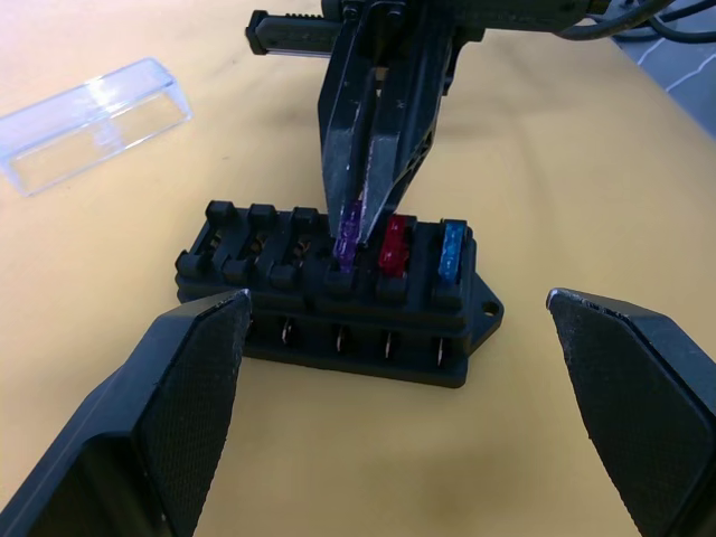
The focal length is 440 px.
Input: Is pixel (31,215) farther from the camera than the fuse box at pixel (335,294)? Answer in JSON.
Output: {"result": true}
Input: Estimate the distance between the camera and the blue fuse at pixel (452,246). Report lengths in centimetres. Answer in JSON.
Output: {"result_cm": 12.1}
Input: At what distance from the camera does the red fuse at pixel (395,239) appear, in centimetres? Answer in JSON.
Output: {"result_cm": 12.5}
Input: Find the depth of pixel (435,414). Report lengths in centimetres. Answer in JSON.
Output: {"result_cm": 12.6}
Input: Which sits further from the lens, pixel (634,348) or pixel (326,101)? Answer in JSON.
Output: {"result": "pixel (326,101)"}
Input: Pixel (457,317): more than 6 cm from the lens or not? Answer in JSON.
Output: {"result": true}
Input: Pixel (356,130): less than 6 cm from camera? Answer in JSON.
Output: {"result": false}
Input: Pixel (305,489) is how far from the camera, in centimetres? Answer in JSON.
Output: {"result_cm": 11.2}
